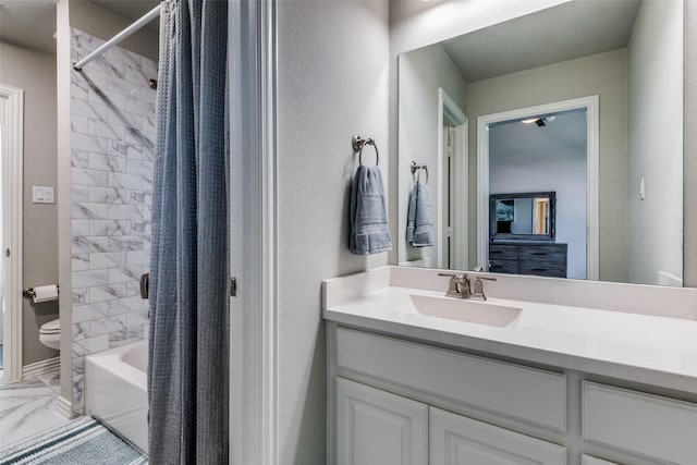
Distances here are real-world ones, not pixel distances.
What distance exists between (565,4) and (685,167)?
73 cm

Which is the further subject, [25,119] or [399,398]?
[25,119]

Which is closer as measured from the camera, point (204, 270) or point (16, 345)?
point (204, 270)

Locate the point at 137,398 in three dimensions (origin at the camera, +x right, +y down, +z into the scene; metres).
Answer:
(-0.98, 0.77, 1.56)

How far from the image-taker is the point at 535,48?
4.44ft

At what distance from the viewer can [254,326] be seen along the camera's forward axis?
1.00 metres

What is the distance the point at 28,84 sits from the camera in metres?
2.45

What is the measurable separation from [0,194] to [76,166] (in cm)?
113

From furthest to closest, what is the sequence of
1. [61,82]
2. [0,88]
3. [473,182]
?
[0,88], [61,82], [473,182]

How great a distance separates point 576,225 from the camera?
128 cm

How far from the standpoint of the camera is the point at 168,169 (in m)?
1.17

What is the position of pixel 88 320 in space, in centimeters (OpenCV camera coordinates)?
(-149, 50, 192)

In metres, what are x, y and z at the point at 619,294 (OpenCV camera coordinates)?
(0.95, 0.22, 1.18)

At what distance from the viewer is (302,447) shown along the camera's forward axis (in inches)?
45.1

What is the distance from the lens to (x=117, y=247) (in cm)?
210

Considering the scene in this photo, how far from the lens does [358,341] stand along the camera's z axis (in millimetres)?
1141

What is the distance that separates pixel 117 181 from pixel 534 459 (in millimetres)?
2456

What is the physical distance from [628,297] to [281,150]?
1.28 metres

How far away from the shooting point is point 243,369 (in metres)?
1.01

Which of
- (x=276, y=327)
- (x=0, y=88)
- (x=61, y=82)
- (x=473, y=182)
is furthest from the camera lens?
(x=0, y=88)

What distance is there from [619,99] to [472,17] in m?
0.68

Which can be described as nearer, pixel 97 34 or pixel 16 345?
pixel 97 34

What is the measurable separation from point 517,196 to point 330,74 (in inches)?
35.7
